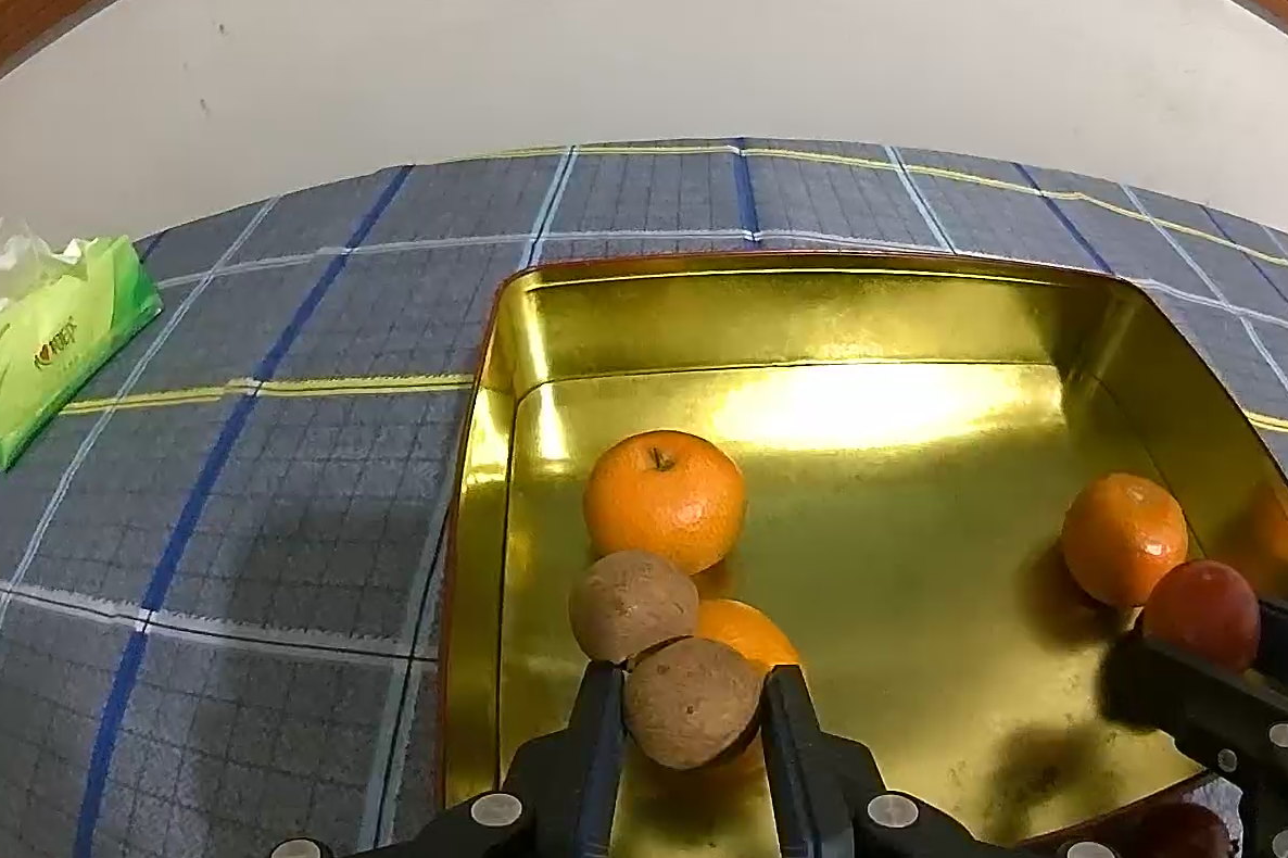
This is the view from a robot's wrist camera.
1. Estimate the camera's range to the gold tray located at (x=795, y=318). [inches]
approximately 8.7 inches
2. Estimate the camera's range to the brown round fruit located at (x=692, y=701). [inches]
approximately 4.2 inches
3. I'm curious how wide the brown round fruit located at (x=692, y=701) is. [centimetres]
approximately 2.2 centimetres
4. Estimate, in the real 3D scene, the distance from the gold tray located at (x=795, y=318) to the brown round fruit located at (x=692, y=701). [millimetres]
approximately 154 millimetres
